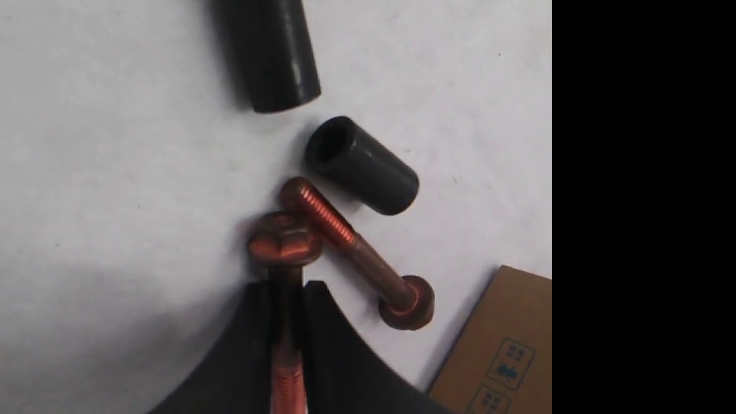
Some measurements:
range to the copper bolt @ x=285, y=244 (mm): 100
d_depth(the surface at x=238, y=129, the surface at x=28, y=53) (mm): 26
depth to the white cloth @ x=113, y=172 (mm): 91
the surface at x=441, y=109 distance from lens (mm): 143
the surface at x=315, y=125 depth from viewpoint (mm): 117
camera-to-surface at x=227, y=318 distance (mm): 114
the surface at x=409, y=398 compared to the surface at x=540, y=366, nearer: surface at x=409, y=398
